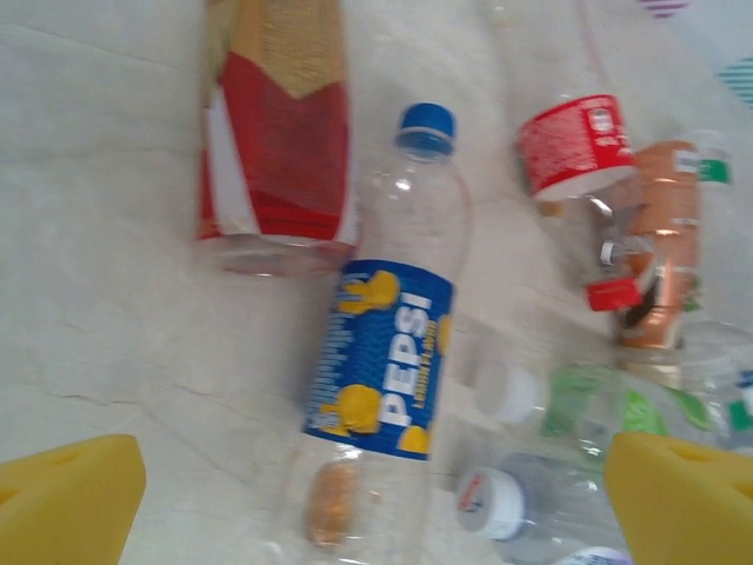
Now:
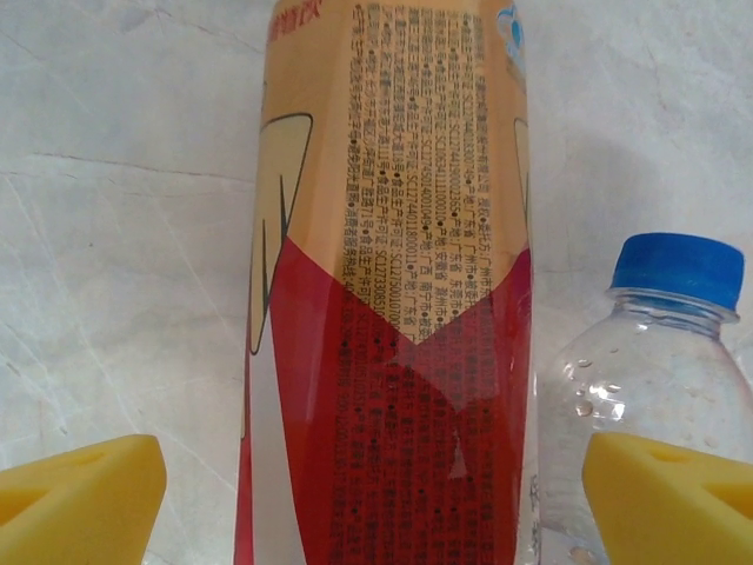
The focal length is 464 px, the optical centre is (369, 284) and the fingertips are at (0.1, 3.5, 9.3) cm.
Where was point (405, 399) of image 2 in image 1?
[292, 122]
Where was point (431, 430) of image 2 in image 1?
[305, 137]
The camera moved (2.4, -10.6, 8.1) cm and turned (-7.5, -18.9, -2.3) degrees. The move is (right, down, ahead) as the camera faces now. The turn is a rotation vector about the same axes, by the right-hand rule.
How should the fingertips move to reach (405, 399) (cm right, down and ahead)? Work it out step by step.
Match in image 1: (292, 122)
Lens distortion: small
Without the rotation = (292, 122) rotated by (7.5, 18.9, 2.3) degrees = (455, 49)
Shift in y = 49 − 399 = -350 px
Pixels from centre = 49 − 284 = -235 px
Depth = (focal length × move down − pixels from centre × move ahead) / shift = (464 × (-10.6) − (-235) × 8.1) / (-350) = (-4918.4 − (-1903.5)) / (-350) = -3014.9 / (-350) = 8.6 cm
Right of the camera = (x − centre x) × depth / focal length = (405 − 369) × 8.6 / 464 = 0.7 cm
Down from the camera = (y − centre y) × depth / focal length = (399 − 284) × 8.6 / 464 = 2.1 cm
From the fingertips = (right, down, depth) − fingertips = (0.7, 2.1, 8.6) − (0.1, 3.5, 9.3) = (0.6, -1.4, -0.7) cm
Between the fingers? maybe
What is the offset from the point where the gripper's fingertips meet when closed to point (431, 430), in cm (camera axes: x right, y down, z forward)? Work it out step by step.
Match in image 1: (305, 137)
Lens distortion: small
Without the rotation = (305, 137) rotated by (7.5, 18.9, 2.3) degrees = (468, 65)
Shift in y = 65 − 430 = -365 px
Pixels from centre = 65 − 284 = -219 px
Depth = (focal length × move down − pixels from centre × move ahead) / shift = (464 × (-10.6) − (-219) × 8.1) / (-365) = (-4918.4 − (-1773.9)) / (-365) = -3144.5 / (-365) = 8.6 cm
Right of the camera = (x − centre x) × depth / focal length = (431 − 369) × 8.6 / 464 = 1.1 cm
Down from the camera = (y − centre y) × depth / focal length = (430 − 284) × 8.6 / 464 = 2.7 cm
From the fingertips = (right, down, depth) − fingertips = (1.1, 2.7, 8.6) − (0.1, 3.5, 9.3) = (1.0, -0.8, -0.7) cm
Between the fingers? yes
